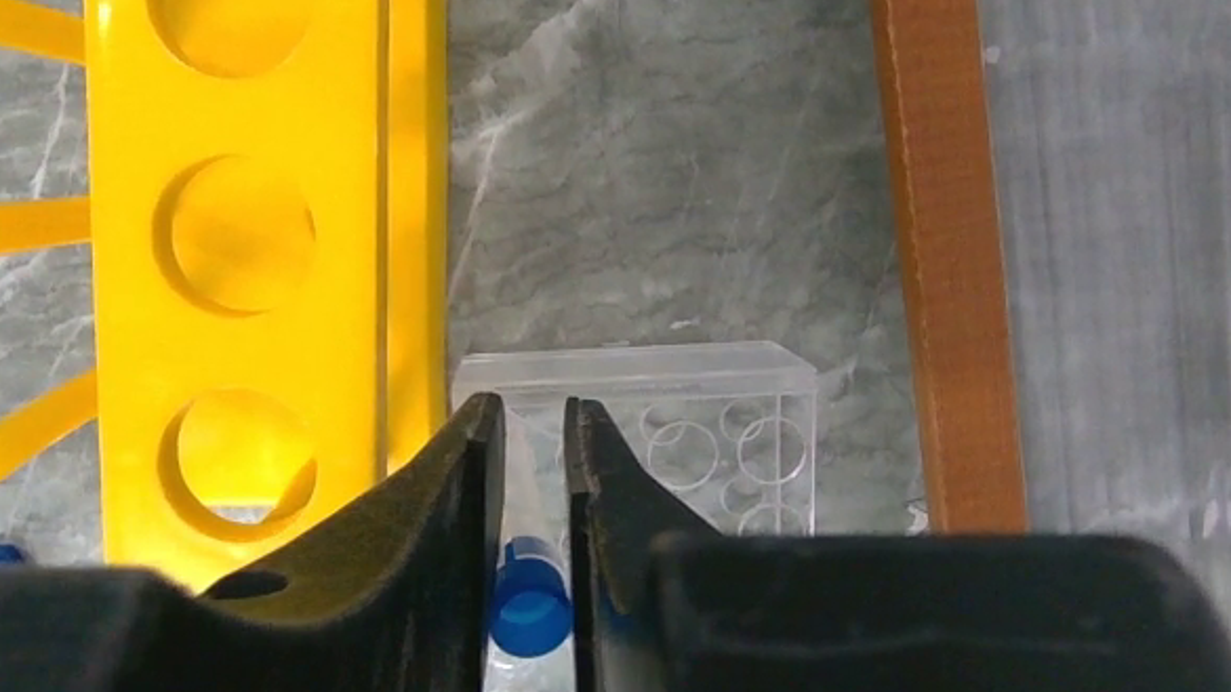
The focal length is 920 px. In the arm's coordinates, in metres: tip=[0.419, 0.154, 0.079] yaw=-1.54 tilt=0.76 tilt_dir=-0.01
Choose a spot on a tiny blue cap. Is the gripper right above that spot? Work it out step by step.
Tiny blue cap: pixel (531, 600)
Spot straight below the gripper: (535, 353)
Gap right in the image ≈ -0.001 m
Gap up in the image ≈ -0.017 m
Image right, in the arm's axes = (cos(yaw), sin(yaw)) = (cos(-1.54), sin(-1.54)) = (0.031, -1.000)
Image up, in the arm's axes = (-sin(yaw), cos(yaw)) = (1.000, 0.031)
Move = gap right · image right + gap up · image up = -0.001 · (0.031, -1.000) + (-0.017) · (1.000, 0.031) = (-0.017, 0.000) m
Target = tip + move = (0.419, 0.154) + (-0.017, 0.000) = (0.402, 0.154) m
Length of the move = √((-0.017)² + 0.000²) = 0.017 m
Lined up (within 0.02 m)? 0.017 < 0.02, so yes
